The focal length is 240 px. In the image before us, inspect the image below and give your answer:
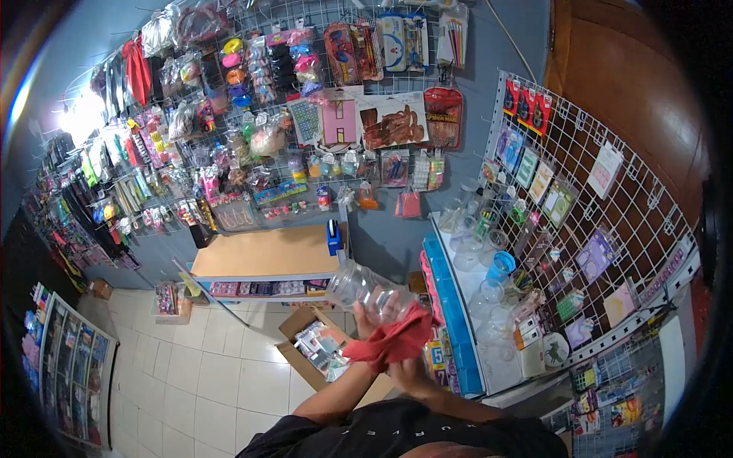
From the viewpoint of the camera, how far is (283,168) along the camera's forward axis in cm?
97.5

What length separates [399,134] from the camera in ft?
2.715

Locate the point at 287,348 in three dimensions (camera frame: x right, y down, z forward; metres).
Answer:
(-0.300, 0.482, 0.869)

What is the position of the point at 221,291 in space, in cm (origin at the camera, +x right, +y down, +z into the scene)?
(-80.5, 34.0, 117.8)

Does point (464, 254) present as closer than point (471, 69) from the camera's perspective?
No

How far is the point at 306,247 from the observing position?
46.75 inches

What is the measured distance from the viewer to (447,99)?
2.349 ft

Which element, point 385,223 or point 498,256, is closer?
point 498,256

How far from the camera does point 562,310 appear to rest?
0.524 m

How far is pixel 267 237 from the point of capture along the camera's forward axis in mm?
1155

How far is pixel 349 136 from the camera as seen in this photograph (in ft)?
2.761

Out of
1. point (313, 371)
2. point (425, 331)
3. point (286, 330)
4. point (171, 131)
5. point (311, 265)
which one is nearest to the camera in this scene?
point (425, 331)

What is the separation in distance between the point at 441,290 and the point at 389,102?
2.771ft

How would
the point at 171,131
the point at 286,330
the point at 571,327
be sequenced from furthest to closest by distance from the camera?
the point at 286,330 > the point at 171,131 > the point at 571,327

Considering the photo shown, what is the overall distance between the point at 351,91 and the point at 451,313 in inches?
38.09

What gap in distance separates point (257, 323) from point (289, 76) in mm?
1621

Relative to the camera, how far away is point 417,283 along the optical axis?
1.584m

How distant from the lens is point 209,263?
1.122m

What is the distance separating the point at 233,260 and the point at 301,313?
20.33 inches

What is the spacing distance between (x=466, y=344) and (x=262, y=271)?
3.466ft

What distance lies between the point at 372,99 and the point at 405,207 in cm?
52.3

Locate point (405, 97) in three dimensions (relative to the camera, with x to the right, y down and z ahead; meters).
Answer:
(0.164, -0.484, 0.729)

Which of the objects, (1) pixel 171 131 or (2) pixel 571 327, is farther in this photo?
(1) pixel 171 131
